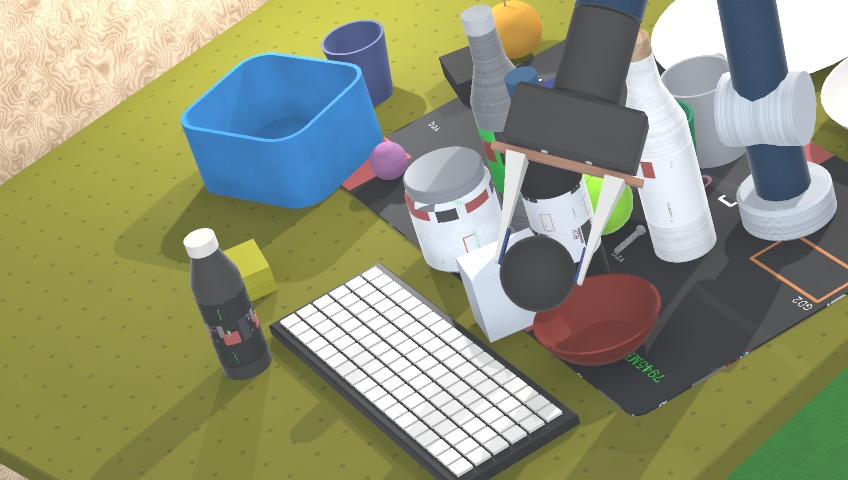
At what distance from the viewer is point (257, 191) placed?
8.670 feet

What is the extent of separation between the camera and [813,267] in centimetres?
229.6

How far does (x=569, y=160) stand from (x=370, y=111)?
811 mm

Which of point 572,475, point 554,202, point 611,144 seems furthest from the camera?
point 554,202

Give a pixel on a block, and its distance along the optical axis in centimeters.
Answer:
(253,269), 249.8 centimeters

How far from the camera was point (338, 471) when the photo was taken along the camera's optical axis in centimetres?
224.2

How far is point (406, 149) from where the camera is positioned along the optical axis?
2661mm

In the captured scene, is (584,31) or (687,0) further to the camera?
(687,0)

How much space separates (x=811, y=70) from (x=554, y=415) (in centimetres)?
55.3

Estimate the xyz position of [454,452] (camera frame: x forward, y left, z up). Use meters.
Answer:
(2.191, -0.027, -0.185)

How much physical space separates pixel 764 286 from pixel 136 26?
3.083 feet

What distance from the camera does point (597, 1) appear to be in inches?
73.37

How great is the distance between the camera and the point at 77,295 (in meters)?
2.60

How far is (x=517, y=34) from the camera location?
2.72m

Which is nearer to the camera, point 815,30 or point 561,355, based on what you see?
point 561,355

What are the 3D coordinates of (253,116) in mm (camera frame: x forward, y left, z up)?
(2762, 187, 136)

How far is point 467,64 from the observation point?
272.1cm

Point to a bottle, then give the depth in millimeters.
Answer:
(226,308), 2352 millimeters
